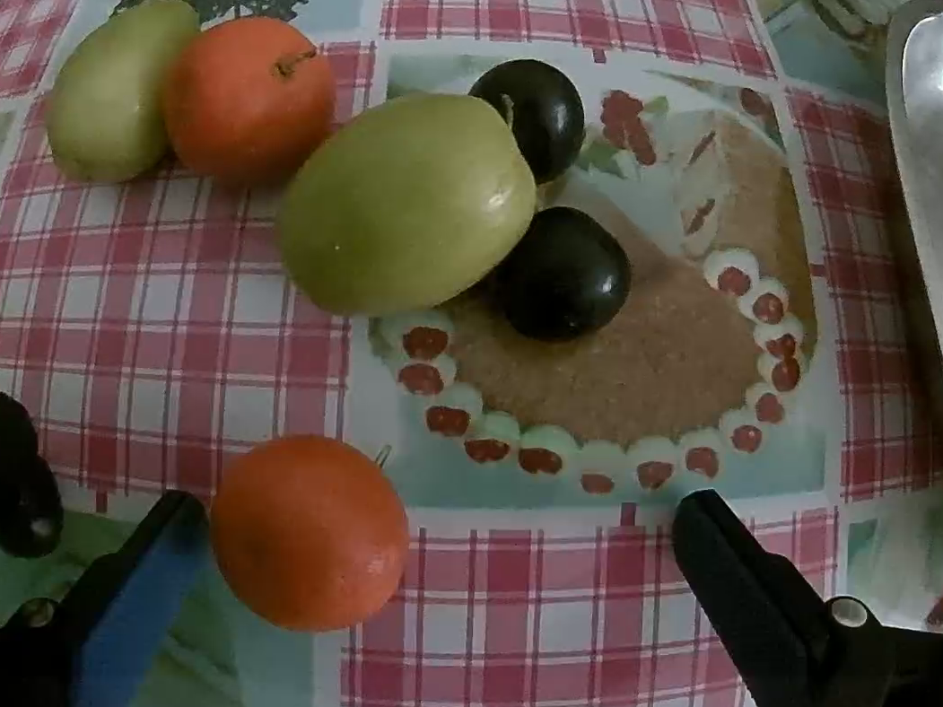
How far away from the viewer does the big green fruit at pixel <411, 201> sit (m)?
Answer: 0.090 m
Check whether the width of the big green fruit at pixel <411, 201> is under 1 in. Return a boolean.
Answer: False
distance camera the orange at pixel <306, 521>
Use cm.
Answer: 8.4 cm
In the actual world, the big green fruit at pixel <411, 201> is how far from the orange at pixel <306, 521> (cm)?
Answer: 5.5 cm
